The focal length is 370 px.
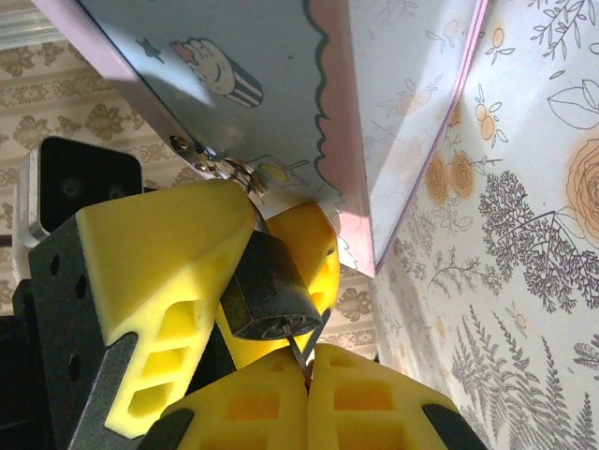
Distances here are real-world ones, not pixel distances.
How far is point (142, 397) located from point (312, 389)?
0.042 meters

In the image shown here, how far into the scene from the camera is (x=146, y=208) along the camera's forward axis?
83 mm

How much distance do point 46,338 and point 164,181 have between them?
649mm

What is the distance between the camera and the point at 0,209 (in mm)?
688

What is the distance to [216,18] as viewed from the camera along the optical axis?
2.23 inches

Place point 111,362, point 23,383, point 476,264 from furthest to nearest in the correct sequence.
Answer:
point 476,264
point 23,383
point 111,362

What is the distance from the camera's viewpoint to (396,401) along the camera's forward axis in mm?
65

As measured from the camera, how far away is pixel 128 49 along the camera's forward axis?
77mm

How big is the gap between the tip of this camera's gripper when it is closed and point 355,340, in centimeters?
67.3

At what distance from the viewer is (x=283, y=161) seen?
9.6 cm

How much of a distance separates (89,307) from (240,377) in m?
0.034

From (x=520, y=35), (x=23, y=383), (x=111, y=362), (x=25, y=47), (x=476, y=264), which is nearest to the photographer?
(x=111, y=362)

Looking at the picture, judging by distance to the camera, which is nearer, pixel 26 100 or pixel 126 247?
pixel 126 247

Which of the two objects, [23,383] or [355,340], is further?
[355,340]

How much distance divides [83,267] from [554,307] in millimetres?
183

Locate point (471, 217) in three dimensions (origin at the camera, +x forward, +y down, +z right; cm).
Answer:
(22.5, -0.4, 10.4)

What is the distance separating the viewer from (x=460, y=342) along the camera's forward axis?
0.903ft

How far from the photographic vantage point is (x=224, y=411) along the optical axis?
0.065m

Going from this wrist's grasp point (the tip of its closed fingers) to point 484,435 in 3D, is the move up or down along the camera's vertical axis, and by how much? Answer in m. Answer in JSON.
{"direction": "down", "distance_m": 0.116}

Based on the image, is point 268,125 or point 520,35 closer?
point 268,125

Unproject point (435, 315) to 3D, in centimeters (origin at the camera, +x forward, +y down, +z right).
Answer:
(31.9, 7.9, 11.7)

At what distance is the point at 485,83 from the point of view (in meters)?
0.184

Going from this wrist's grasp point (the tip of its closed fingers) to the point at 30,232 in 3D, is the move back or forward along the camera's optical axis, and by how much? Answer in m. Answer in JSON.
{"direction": "forward", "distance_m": 0.043}

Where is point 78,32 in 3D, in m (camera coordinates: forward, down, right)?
(0.078, -0.041, -0.048)

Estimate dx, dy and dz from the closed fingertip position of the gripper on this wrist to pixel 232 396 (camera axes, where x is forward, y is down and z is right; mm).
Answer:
(-23, -3, -15)

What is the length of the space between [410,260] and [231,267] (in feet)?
1.015

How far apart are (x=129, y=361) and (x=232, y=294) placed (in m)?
0.024
